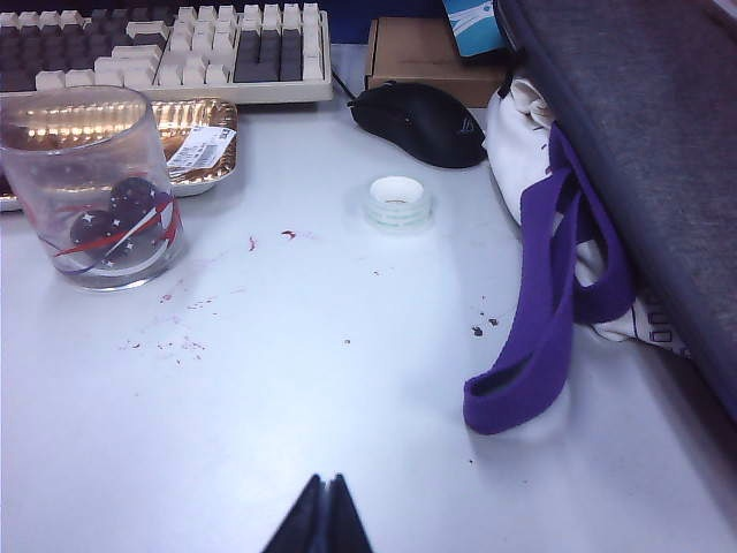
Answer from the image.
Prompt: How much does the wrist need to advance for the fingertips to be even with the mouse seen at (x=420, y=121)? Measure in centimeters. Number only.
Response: 34.9

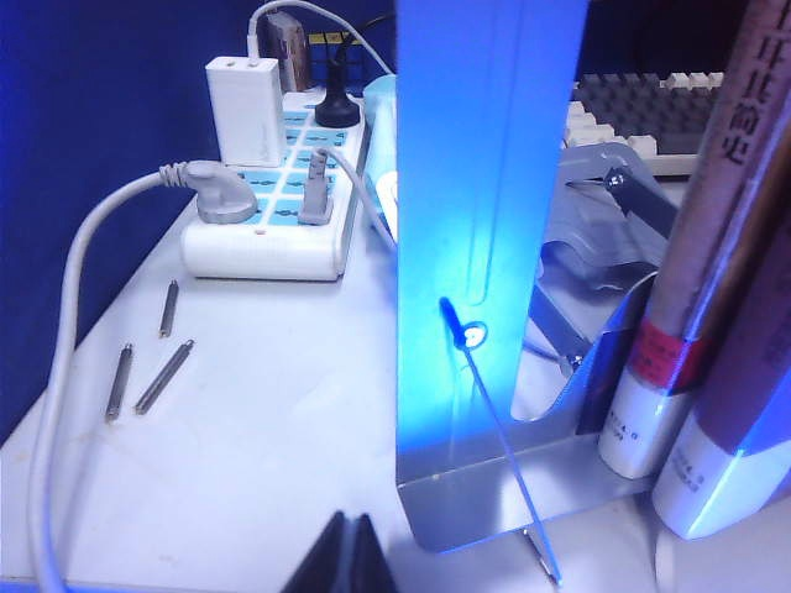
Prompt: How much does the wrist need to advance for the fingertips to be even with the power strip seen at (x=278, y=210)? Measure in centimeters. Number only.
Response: 26.9

